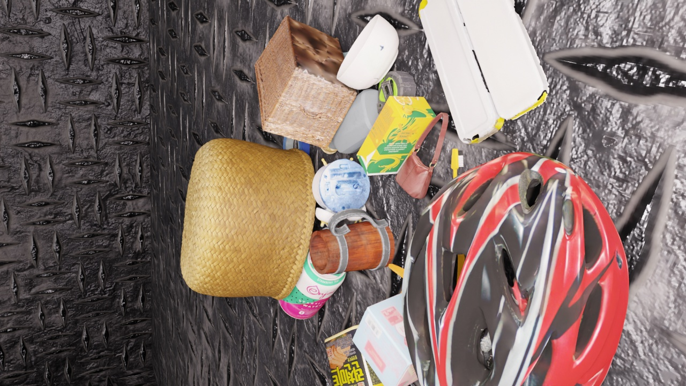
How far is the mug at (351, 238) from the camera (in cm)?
75.1
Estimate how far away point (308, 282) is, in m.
0.871
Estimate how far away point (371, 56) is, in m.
0.676
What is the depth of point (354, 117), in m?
0.773
